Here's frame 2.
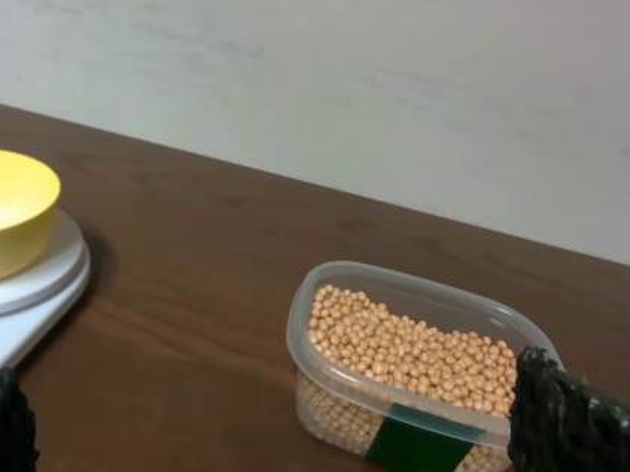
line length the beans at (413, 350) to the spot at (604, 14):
0.423 m
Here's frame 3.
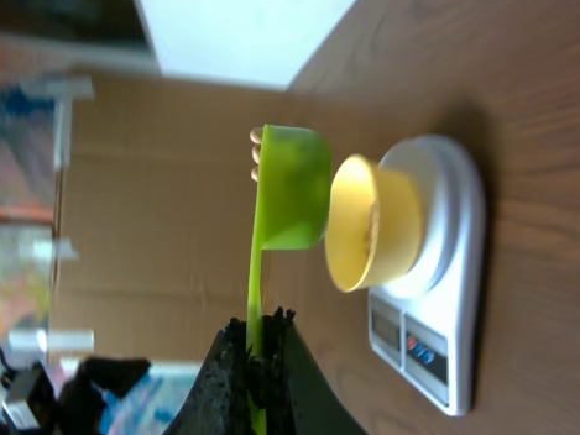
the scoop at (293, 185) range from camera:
0.127 m
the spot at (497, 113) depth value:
0.319 m
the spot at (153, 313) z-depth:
1.100 m
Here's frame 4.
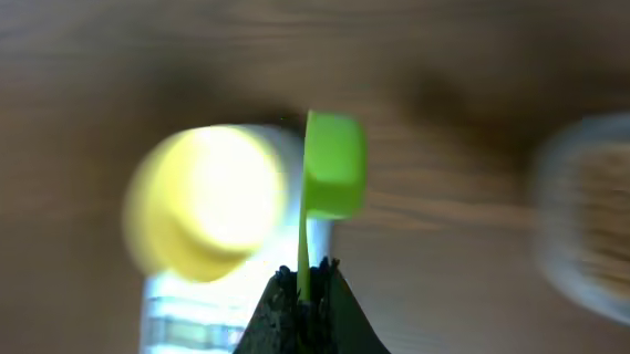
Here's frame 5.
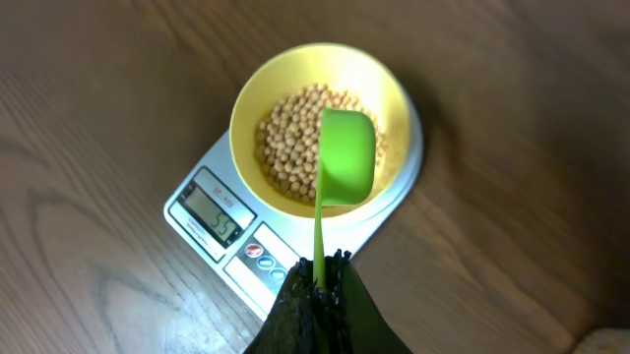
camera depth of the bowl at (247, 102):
0.225 m
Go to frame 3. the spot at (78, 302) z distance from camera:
1.061 m
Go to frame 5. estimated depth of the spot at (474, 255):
0.264 m
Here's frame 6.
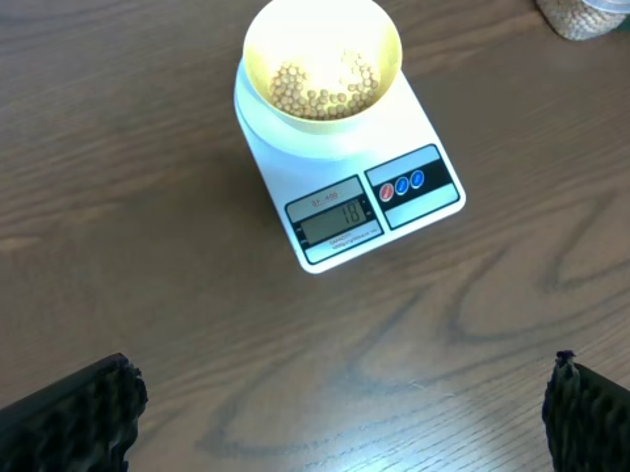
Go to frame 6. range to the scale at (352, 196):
0.355 m
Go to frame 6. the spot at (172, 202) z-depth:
0.385 m
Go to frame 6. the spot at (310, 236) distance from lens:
0.350 m
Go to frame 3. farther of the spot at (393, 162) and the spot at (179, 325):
the spot at (179, 325)
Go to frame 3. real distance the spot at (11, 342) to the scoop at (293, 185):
1.242 m
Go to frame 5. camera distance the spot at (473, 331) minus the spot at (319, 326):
0.191 m
